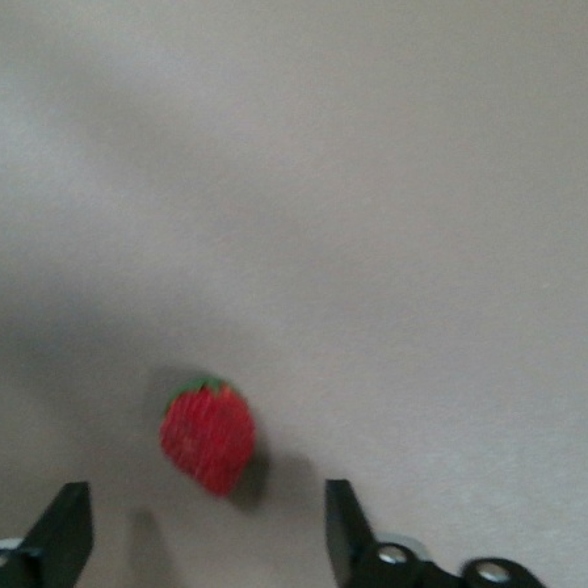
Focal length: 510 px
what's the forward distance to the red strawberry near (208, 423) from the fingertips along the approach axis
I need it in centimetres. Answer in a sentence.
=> In the gripper's forward direction, the gap from the tips to the red strawberry near (208, 423) measures 0.7 centimetres.
